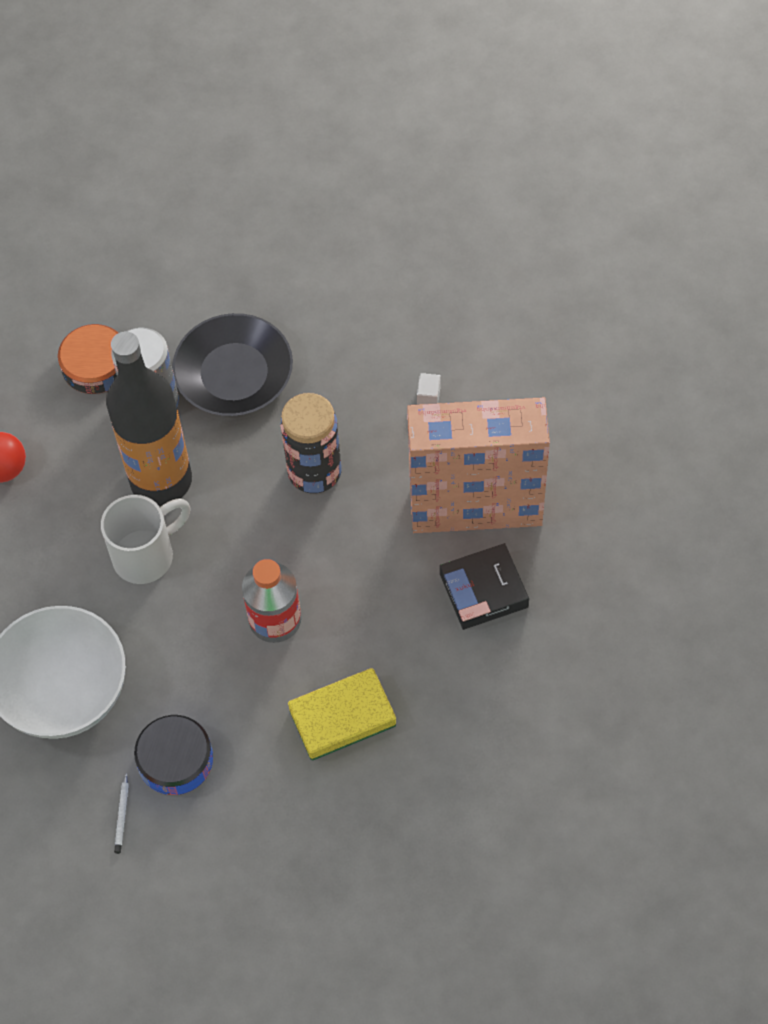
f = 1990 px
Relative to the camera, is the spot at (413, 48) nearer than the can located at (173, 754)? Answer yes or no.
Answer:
No.
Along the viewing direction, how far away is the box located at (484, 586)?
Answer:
2.29 metres.
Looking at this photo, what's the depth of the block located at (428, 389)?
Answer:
2.41 metres.
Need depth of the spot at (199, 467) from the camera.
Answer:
2.40 metres.
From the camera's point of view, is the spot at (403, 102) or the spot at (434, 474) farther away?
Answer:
The spot at (403, 102).
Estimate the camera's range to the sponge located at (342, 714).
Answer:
2.22 metres.
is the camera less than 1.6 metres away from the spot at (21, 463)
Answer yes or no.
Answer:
No.
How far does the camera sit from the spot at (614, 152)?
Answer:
2.60 metres.
